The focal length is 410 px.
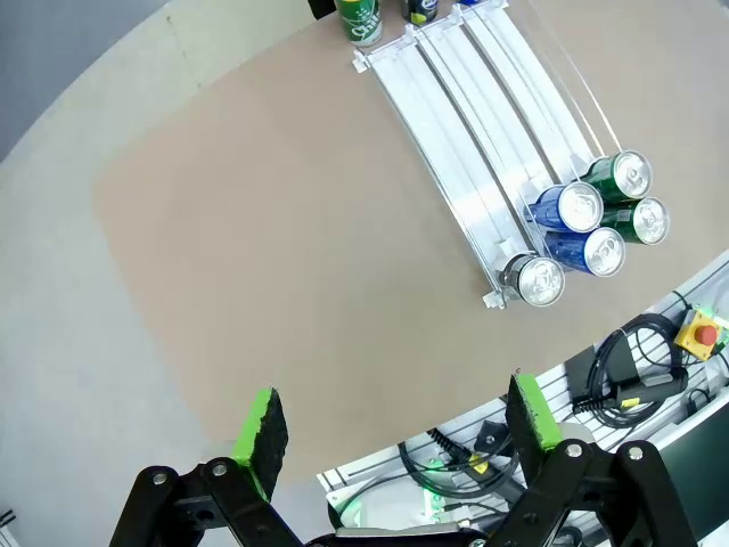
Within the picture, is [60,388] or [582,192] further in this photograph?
[60,388]

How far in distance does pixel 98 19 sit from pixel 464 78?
1.811 metres

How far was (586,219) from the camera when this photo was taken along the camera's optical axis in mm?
382

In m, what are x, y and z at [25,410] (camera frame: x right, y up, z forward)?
(-1.732, -0.592, 1.469)

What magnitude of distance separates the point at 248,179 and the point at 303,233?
11.1cm

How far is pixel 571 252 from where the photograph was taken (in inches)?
16.47

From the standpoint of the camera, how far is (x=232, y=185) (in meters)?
0.547

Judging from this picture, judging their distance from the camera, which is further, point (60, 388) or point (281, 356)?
point (60, 388)

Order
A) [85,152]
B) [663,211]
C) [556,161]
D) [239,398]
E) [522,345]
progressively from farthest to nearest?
[85,152] > [239,398] > [522,345] > [556,161] > [663,211]

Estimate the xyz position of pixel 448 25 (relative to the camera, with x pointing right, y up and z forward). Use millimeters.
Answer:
(107, 373, 486)

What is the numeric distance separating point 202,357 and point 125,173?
318 mm

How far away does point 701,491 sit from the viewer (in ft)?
2.078

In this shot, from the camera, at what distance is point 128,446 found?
1.406m

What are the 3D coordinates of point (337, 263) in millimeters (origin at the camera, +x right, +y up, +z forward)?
(-46, 39, 553)

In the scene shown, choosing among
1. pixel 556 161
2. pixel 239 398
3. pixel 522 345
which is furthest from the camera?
pixel 239 398

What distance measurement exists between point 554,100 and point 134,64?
5.754 feet

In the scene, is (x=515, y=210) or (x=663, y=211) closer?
(x=663, y=211)

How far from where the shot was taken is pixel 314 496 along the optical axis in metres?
1.235

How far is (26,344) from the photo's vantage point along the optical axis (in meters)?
1.407

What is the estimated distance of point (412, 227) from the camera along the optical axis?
53.8 cm

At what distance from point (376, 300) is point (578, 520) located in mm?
681

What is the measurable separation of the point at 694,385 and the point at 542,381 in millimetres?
372

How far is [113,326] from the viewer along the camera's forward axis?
1.340m
